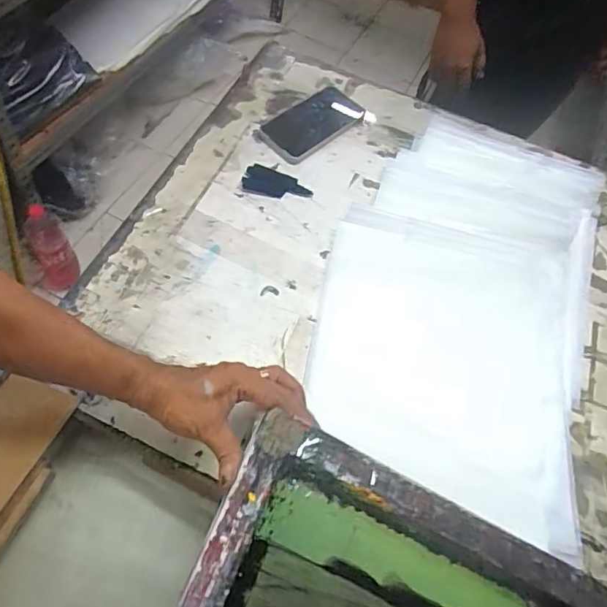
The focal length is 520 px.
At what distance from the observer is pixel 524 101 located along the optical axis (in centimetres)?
138.1

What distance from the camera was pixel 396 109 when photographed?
2.560 feet

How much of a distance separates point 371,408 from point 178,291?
0.25 meters

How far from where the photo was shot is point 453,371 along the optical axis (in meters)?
0.59

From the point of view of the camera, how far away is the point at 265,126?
2.380ft

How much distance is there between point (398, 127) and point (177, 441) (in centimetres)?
54.1

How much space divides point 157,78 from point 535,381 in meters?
1.54

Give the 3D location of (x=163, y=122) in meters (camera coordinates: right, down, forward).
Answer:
(-0.454, -0.590, 1.609)

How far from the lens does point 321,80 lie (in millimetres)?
775

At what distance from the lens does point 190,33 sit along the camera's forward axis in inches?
62.07

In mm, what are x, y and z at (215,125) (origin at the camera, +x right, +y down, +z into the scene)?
(-125, -253, 706)

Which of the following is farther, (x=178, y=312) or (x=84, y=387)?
(x=178, y=312)

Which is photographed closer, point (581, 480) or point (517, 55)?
point (581, 480)

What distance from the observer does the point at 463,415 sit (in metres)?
0.58

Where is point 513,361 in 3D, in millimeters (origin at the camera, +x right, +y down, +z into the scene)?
(233, 63, 603)

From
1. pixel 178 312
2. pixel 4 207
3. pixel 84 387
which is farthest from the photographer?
pixel 4 207

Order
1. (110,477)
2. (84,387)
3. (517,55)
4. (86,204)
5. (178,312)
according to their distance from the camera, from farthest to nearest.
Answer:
(86,204) > (517,55) > (178,312) > (110,477) > (84,387)

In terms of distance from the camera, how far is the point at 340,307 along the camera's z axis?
61.3 centimetres

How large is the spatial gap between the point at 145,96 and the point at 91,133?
0.692 ft

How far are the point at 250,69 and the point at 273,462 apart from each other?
58.6 centimetres

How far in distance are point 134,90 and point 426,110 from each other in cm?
113.6

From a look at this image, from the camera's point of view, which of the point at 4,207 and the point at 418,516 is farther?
the point at 4,207

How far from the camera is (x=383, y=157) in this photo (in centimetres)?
73.1
